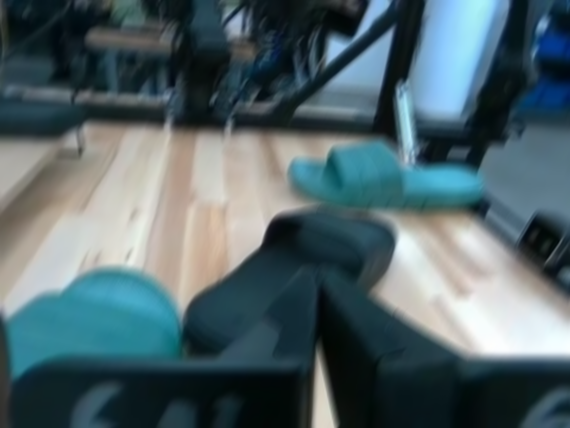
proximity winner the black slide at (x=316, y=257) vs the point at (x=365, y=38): The black slide at (x=316, y=257).
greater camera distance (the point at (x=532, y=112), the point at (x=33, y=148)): The point at (x=532, y=112).
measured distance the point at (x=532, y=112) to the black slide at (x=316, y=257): 580.8 cm.
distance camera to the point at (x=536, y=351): 31.2 cm.
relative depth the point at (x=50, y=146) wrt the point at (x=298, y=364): 41.2 cm.
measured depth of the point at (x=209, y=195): 48.5 cm.
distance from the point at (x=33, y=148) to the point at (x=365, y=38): 56.0 cm.
